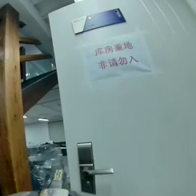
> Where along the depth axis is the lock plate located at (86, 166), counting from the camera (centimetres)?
49.5 cm
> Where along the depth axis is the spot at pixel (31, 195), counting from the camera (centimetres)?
6.7 cm
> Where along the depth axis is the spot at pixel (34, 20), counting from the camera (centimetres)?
105.2 cm
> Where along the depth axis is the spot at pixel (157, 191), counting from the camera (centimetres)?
44.9 cm
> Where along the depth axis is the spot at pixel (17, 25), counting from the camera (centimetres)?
81.5 cm
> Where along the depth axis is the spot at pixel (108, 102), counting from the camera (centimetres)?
56.4 cm
